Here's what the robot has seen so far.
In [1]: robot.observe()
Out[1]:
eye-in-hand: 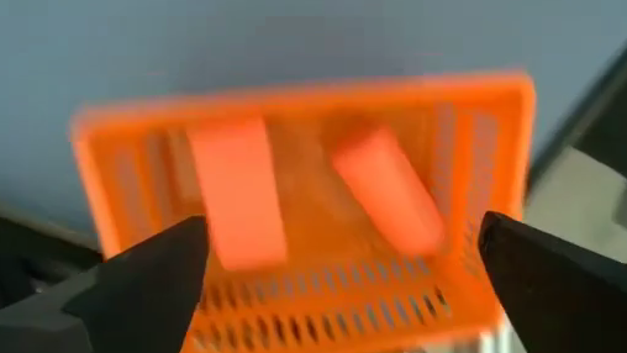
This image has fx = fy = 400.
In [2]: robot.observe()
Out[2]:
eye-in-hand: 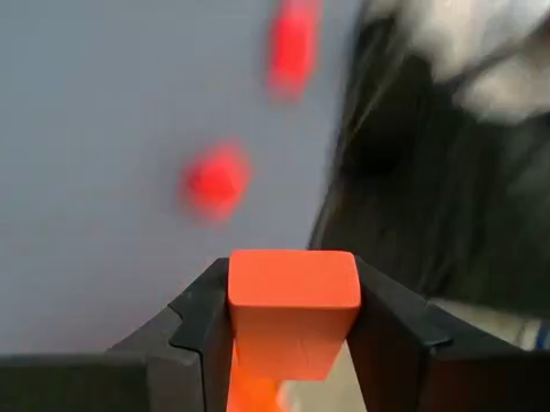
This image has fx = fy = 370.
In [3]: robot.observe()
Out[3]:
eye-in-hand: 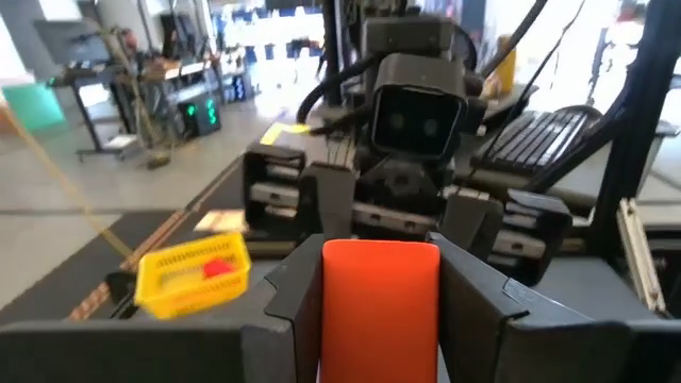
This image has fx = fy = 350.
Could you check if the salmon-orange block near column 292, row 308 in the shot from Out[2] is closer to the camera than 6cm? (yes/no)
No
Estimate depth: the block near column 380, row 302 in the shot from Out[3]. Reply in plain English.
The block near column 380, row 302 in the shot from Out[3] lies at roughly 8.4cm from the camera.
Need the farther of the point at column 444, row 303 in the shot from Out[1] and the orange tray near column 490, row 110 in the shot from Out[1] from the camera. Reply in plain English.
Given the point at column 444, row 303 in the shot from Out[1] and the orange tray near column 490, row 110 in the shot from Out[1], the farther one from the lens is the point at column 444, row 303 in the shot from Out[1].
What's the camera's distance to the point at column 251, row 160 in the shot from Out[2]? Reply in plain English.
The image puts the point at column 251, row 160 in the shot from Out[2] at a depth of 27.1cm.
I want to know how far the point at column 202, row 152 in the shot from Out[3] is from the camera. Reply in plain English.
The depth of the point at column 202, row 152 in the shot from Out[3] is 395.8cm.
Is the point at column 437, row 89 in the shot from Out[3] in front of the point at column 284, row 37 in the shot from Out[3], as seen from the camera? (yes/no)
Yes
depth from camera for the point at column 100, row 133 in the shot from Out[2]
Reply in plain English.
The point at column 100, row 133 in the shot from Out[2] appears at a camera distance of 20.5cm.
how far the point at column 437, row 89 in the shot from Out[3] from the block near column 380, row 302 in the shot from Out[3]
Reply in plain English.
Between the point at column 437, row 89 in the shot from Out[3] and the block near column 380, row 302 in the shot from Out[3], the distance is 13.8cm.
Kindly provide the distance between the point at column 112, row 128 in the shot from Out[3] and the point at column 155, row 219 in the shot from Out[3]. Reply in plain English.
The point at column 112, row 128 in the shot from Out[3] and the point at column 155, row 219 in the shot from Out[3] sit about 274.6cm from each other.
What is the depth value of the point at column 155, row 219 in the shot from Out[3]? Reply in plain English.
The camera is separated from the point at column 155, row 219 in the shot from Out[3] by 255.7cm.
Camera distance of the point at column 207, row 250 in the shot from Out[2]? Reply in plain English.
The z-distance from the camera to the point at column 207, row 250 in the shot from Out[2] is 25.0cm.
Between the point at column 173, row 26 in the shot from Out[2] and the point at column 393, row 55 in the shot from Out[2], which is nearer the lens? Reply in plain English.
Between the point at column 393, row 55 in the shot from Out[2] and the point at column 173, row 26 in the shot from Out[2], the one closer to the camera is the point at column 173, row 26 in the shot from Out[2].
